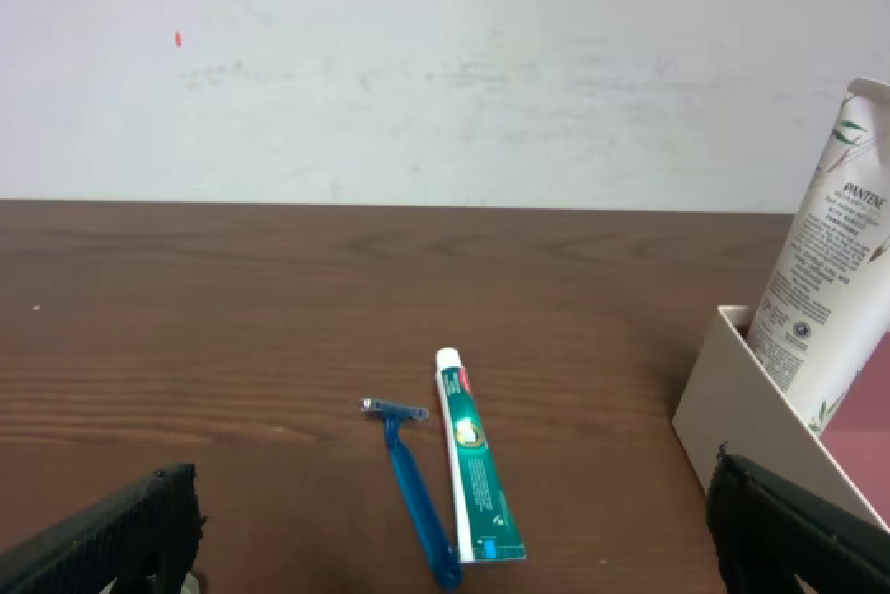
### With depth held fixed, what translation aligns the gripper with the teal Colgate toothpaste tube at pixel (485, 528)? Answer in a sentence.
It needs 0.021 m to the right and 0.147 m down.

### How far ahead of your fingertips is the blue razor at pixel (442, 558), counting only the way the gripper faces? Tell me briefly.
Roughly 0.105 m ahead of the tips.

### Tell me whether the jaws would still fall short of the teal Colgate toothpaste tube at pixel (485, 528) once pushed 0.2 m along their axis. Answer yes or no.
no

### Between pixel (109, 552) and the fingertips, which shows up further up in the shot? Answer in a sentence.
The fingertips are further up in the shot.

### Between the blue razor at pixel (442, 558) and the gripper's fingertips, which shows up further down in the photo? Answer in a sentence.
The blue razor at pixel (442, 558) is further down in the photo.

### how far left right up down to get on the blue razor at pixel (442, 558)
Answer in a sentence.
Translate 0.000 m to the right and 0.153 m down.

